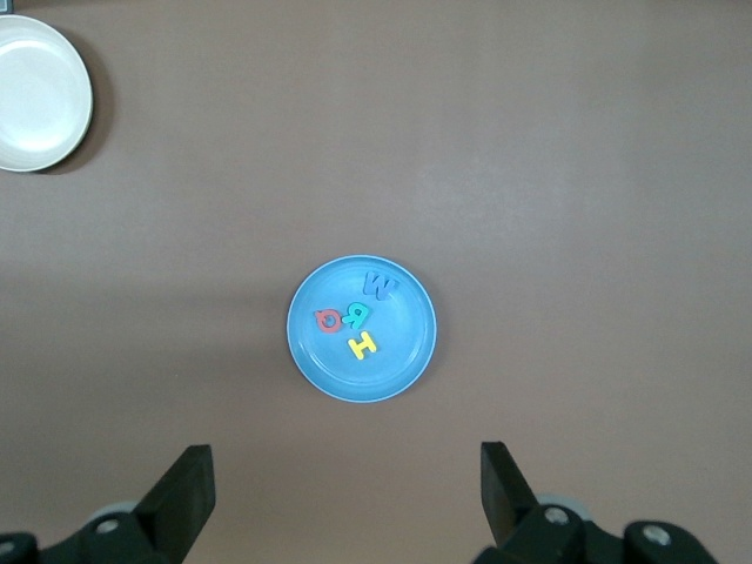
[request] Width across the round blue plastic plate, please. A rough figure will do. Don't use digits.
[reply] one hundred ninety-eight millimetres
[request] What's the distance from my viewpoint to the round blue plastic plate? A rough figure will do. Don't use digits.
[reply] six hundred seventeen millimetres
